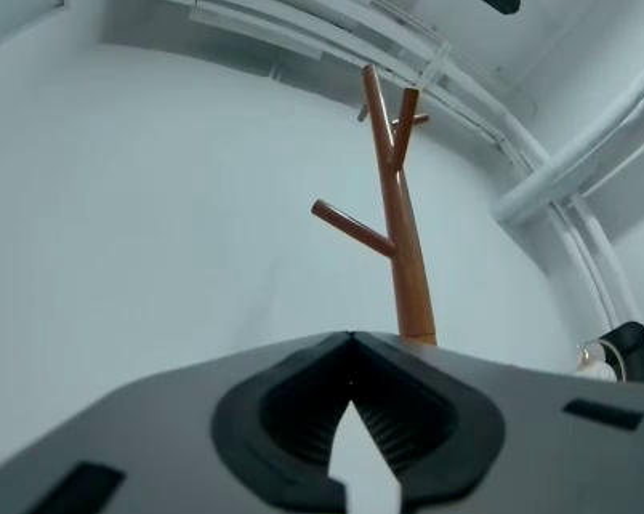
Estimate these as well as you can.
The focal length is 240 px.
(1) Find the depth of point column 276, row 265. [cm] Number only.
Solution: 68.3
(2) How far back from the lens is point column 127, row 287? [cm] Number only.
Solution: 51.0
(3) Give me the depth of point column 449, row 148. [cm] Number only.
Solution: 153.4
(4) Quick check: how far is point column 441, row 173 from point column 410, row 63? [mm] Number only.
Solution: 706
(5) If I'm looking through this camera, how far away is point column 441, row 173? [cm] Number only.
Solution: 129.3
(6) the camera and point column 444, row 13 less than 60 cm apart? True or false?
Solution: false
